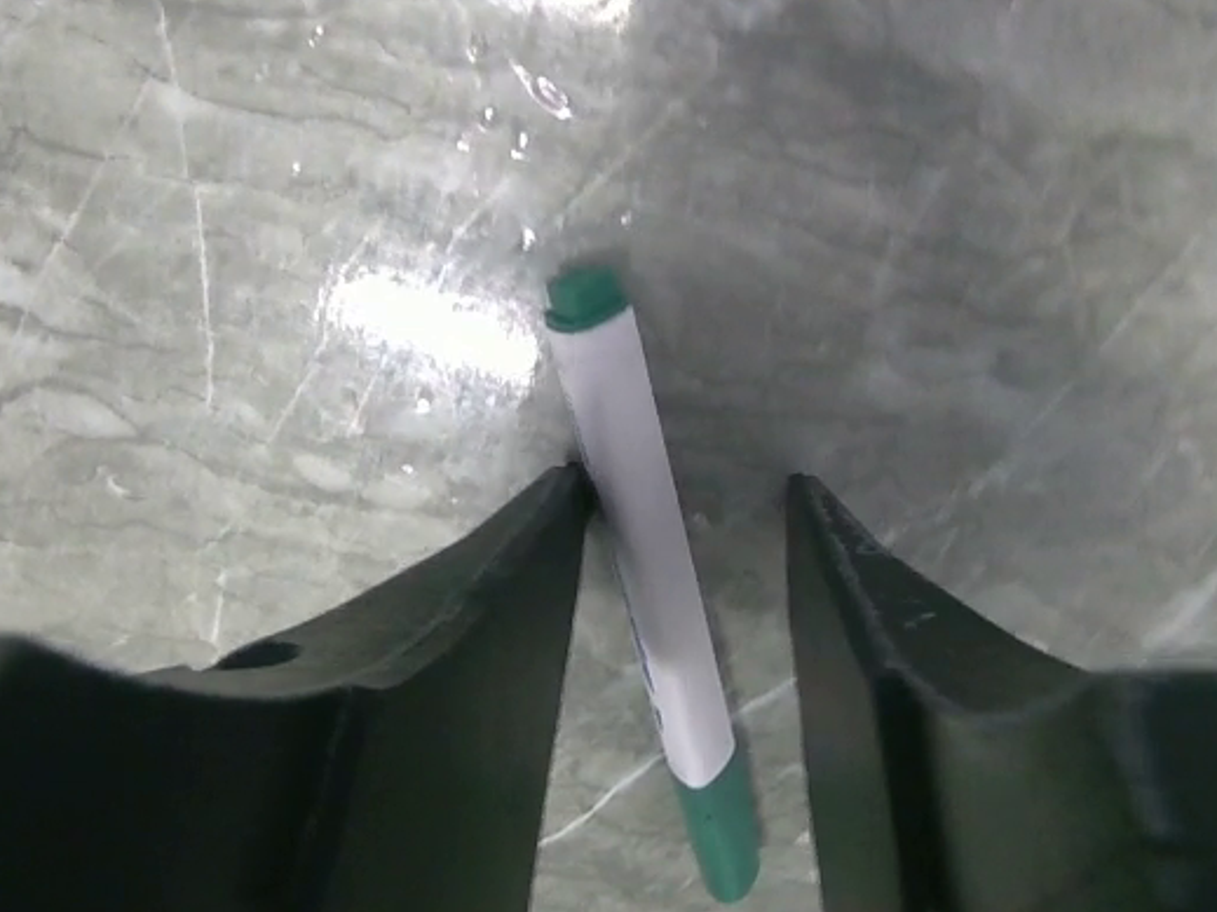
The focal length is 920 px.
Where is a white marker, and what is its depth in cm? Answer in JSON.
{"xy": [592, 320], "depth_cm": 13.5}
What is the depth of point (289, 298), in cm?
14.1
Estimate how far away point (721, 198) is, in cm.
13.5
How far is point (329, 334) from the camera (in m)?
0.143
